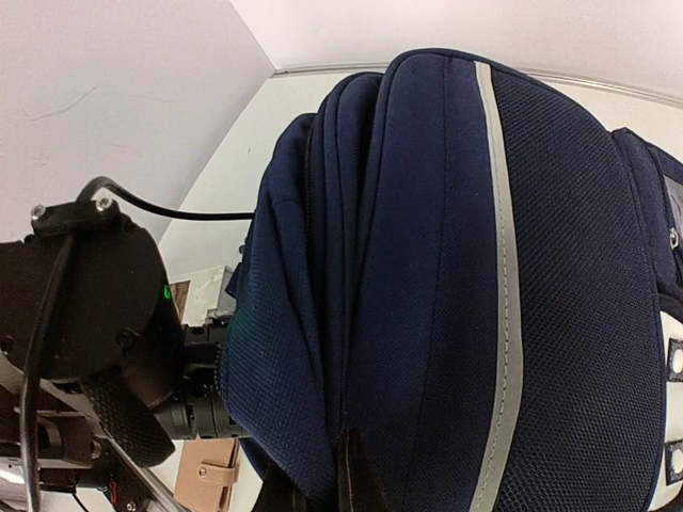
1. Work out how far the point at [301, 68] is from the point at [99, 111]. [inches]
16.3 inches
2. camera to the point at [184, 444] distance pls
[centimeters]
37.5 centimeters
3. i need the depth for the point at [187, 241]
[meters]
0.562 meters
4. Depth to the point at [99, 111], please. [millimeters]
465 millimeters
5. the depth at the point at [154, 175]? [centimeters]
58.2 centimeters
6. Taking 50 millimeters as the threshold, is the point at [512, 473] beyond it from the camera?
Yes
